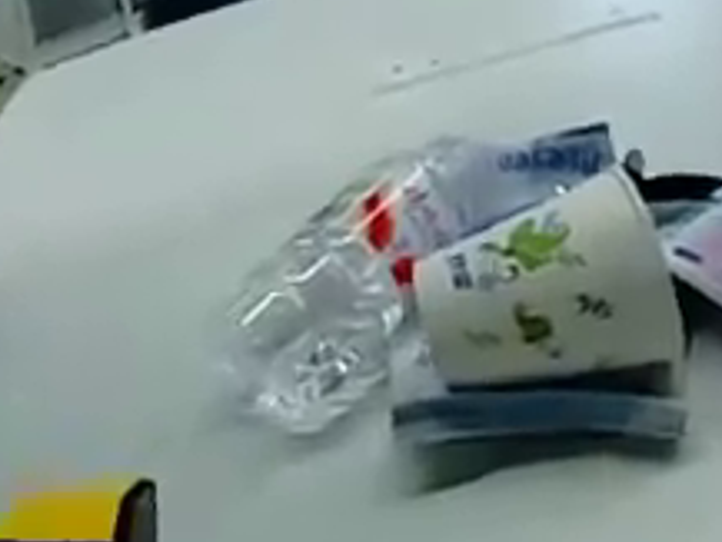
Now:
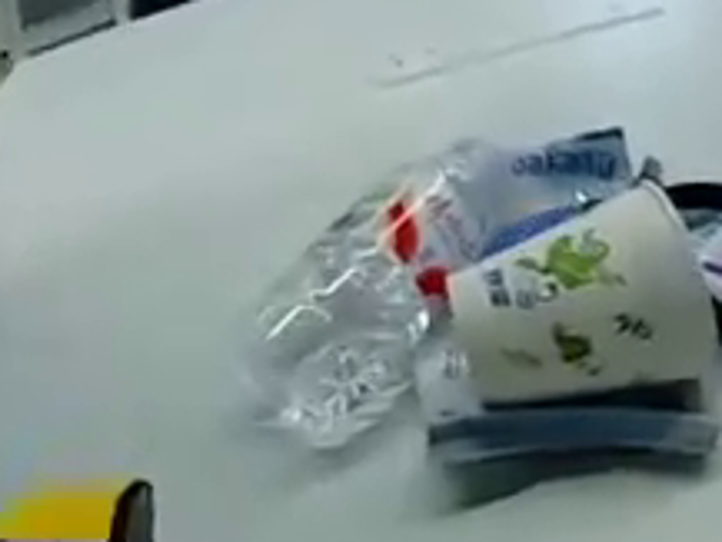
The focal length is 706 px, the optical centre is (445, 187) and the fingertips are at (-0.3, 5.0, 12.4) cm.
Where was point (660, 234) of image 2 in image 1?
[623, 217]
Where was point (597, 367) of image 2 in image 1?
[558, 348]
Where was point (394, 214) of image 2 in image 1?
[369, 205]
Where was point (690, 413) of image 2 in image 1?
[658, 398]
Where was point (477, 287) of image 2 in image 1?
[441, 271]
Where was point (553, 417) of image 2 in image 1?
[518, 399]
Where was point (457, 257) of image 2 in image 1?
[429, 246]
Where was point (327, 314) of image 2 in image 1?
[301, 300]
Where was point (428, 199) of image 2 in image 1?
[405, 190]
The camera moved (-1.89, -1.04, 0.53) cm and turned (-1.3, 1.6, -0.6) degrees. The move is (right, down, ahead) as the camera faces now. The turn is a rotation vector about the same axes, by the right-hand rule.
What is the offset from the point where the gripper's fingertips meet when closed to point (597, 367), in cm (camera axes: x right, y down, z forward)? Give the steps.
Same point in image 1: (558, 348)
Lens distortion: small
Corrected for the turn = (558, 348) rotated by (1.3, -1.6, 0.6) degrees = (536, 332)
Parallax in x = 536 − 597 = -61 px
Pixels from centre = 536 − 445 = 91 px
Depth = (focal length × move right − pixels from centre × move ahead) ÷ parallax = (706 × (-1.89) − 91 × 0.53) ÷ (-61) = (-1334.34 − 48.23) ÷ (-61) = -1382.57 ÷ (-61) = 22.7 cm
Right of the camera ≈ 5.1 cm
Down from the camera ≈ 6.0 cm
Offset = (right, down, depth) − fingertips = (5.1, 6.0, 22.7) − (-0.3, 5.0, 12.4) = (5.4, 1.0, 10.3) cm
If I closed now, would that point be between the fingertips? no
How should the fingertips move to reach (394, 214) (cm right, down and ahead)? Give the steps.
Same point in image 1: (369, 205)
Lens distortion: small
Corrected for the turn = (369, 205) rotated by (1.3, -1.6, 0.6) degrees = (349, 188)
Parallax in x = 349 − 394 = -45 px
Pixels from centre = 349 − 445 = -96 px
Depth = (focal length × move right − pixels from centre × move ahead) ÷ parallax = (706 × (-1.89) − (-96) × 0.53) ÷ (-45) = (-1334.34 − (-50.88)) ÷ (-45) = -1283.46 ÷ (-45) = 28.5 cm
Right of the camera = (x − centre x) × depth ÷ focal length = (394 − 445) × 28.5 ÷ 706 = -2.1 cm
Down from the camera = (y − centre y) × depth ÷ focal length = (214 − 187) × 28.5 ÷ 706 = 1.1 cm
Offset = (right, down, depth) − fingertips = (-2.1, 1.1, 28.5) − (-0.3, 5.0, 12.4) = (-1.8, -3.9, 16.1) cm
If I closed now, would that point be between the fingertips? no
